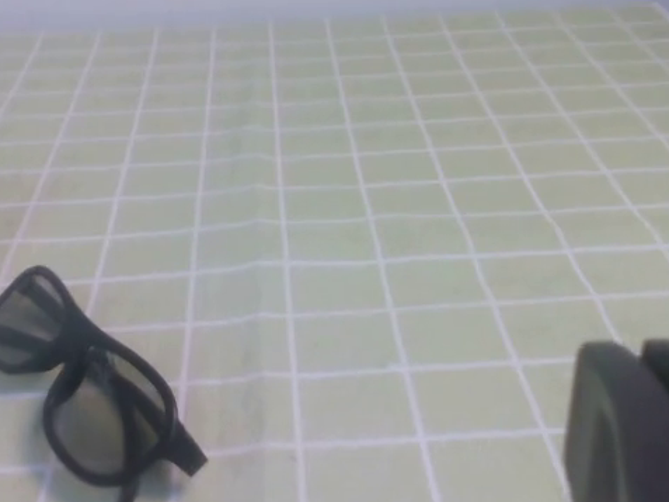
**Question:** I want to know how far the spot at x=83, y=492 is from the camera. Tell me briefly.
**Answer:** Approximately 0.31 m.

**Question:** Pick the nearer of the spot at x=356, y=209 and the spot at x=18, y=408. Answer in a sentence.
**Answer:** The spot at x=18, y=408 is closest.

**Question:** Where along the depth axis is the spot at x=48, y=135, counting from the camera? Tell me briefly.
**Answer:** Roughly 0.56 m.

**Question:** Checking: how far is the spot at x=516, y=62 from my camera right now? Tell me briefly.
**Answer:** 0.67 m.

